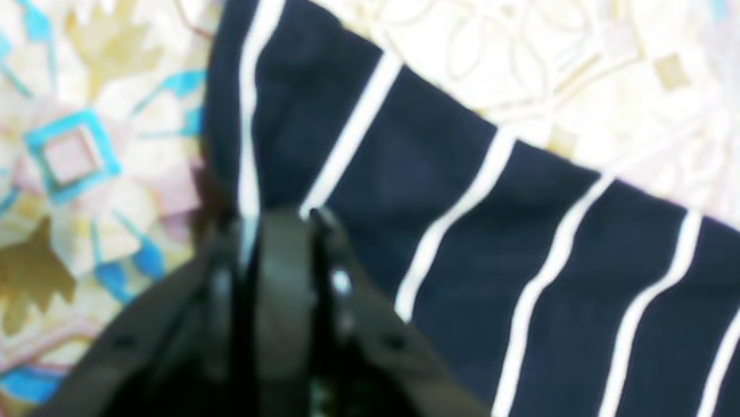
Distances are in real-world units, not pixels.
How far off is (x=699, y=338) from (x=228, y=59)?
0.399 ft

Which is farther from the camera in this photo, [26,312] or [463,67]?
[463,67]

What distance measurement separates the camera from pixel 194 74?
0.368 feet

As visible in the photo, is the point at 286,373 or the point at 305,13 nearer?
the point at 286,373

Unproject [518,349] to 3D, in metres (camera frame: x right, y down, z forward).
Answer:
(0.031, 0.030, 0.134)

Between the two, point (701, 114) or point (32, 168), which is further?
point (701, 114)

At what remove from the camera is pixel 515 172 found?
133 millimetres

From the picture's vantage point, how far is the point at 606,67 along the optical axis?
14.6 cm

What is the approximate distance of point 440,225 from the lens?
0.125 m

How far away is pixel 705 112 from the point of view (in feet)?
0.511

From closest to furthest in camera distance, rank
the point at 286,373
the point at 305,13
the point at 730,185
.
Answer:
the point at 286,373 → the point at 305,13 → the point at 730,185

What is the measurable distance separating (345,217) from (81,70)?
54 millimetres

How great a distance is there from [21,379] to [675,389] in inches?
5.52

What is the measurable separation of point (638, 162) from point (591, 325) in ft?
0.123

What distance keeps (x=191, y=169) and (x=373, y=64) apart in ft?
0.130

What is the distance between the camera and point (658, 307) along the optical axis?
5.78 inches

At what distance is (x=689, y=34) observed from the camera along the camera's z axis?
154 millimetres

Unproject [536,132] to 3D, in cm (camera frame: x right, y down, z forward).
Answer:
(3.3, -1.5, 13.8)

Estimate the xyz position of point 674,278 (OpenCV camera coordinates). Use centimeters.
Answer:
(6.7, 1.6, 14.9)

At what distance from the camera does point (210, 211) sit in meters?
0.112

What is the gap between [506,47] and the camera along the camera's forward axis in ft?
0.452

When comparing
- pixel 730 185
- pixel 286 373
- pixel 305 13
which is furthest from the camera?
pixel 730 185
